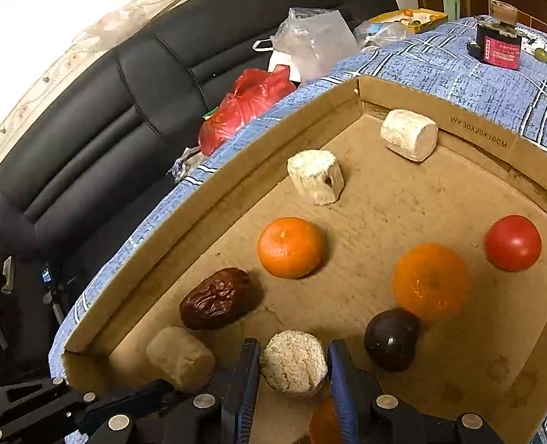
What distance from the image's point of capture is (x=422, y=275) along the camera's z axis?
10.6cm

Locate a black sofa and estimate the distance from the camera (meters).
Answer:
(118, 105), 0.778 meters

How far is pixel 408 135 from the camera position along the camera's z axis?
0.157 meters

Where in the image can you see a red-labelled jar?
(500, 47)

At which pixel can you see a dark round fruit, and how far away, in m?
(391, 339), 0.101 m

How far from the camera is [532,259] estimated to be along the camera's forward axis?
0.323 ft

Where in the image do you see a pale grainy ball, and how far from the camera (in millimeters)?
(294, 366), 101 millimeters

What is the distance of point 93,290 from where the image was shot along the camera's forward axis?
0.202 meters

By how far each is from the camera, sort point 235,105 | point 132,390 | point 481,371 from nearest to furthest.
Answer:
point 481,371, point 132,390, point 235,105

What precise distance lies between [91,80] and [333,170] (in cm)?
95.6

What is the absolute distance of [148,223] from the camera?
0.220 meters

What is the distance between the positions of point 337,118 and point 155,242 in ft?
0.518

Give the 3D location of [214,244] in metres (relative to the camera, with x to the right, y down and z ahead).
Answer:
(-0.040, 0.014, 0.189)

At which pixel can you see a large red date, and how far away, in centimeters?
(219, 298), 13.8 centimeters

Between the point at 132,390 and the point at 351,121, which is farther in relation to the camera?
the point at 351,121

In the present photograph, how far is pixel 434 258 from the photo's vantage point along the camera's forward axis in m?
0.106

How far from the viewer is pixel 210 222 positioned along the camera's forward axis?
0.183m

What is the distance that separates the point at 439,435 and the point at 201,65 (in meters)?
0.980

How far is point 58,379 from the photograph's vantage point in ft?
0.364

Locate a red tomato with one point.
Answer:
(512, 242)

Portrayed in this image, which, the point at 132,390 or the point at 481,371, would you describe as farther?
the point at 132,390

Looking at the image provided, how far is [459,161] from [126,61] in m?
0.956

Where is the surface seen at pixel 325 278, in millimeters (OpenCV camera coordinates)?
(27, 30, 148)
